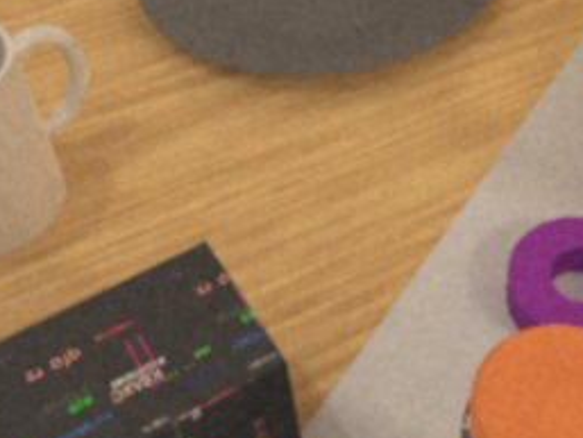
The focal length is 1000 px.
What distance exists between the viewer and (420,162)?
54.7 cm

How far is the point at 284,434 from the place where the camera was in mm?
414

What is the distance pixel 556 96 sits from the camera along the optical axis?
22.37 inches

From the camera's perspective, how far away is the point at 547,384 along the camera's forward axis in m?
0.298

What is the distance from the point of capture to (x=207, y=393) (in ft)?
1.231

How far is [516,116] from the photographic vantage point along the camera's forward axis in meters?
0.562

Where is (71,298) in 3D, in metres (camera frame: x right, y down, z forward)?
(-0.104, 0.037, 0.514)

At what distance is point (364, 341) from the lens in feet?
1.566

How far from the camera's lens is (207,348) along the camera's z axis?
0.388 m

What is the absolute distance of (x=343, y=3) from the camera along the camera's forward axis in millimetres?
640
